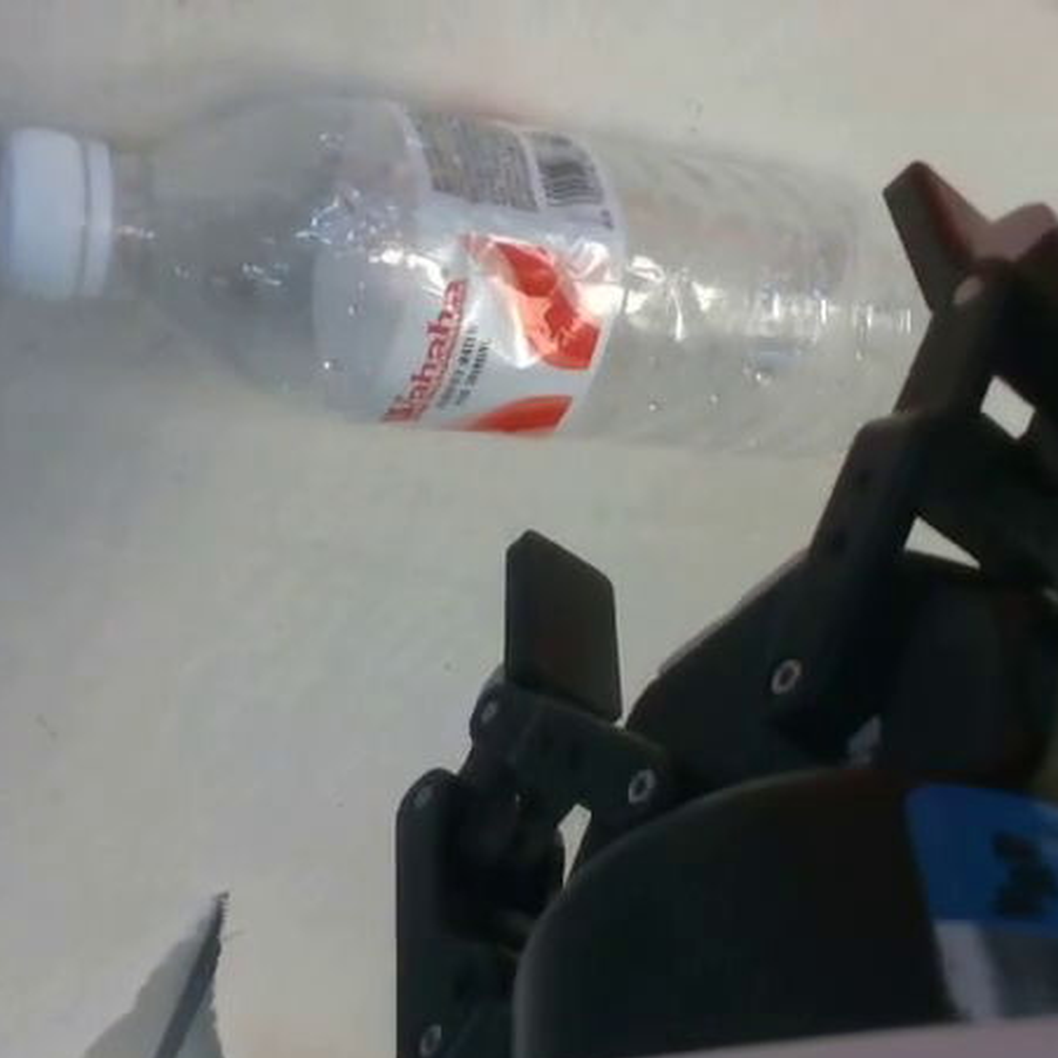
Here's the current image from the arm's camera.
- position of the bottle wrt camera, x forward, y right, z up, units cm?
= (28.5, -3.2, 6.5)
- Measured from the camera, what are the coordinates of the label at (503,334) along x forward, y right, z up? Please use cm.
= (30.1, -1.2, 5.4)
